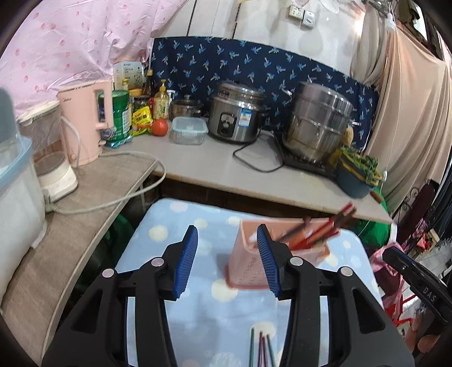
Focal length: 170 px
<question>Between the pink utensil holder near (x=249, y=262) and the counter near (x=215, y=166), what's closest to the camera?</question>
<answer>the pink utensil holder</answer>
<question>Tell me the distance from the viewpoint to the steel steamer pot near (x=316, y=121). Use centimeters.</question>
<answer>57.3 centimeters</answer>
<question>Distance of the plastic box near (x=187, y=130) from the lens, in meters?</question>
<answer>0.632 meters</answer>
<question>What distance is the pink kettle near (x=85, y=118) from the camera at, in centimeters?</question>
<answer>34.5 centimeters</answer>
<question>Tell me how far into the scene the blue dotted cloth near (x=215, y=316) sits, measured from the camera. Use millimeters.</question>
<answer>241 millimeters</answer>
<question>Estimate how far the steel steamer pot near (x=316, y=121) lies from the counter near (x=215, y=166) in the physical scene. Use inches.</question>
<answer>16.7 inches</answer>
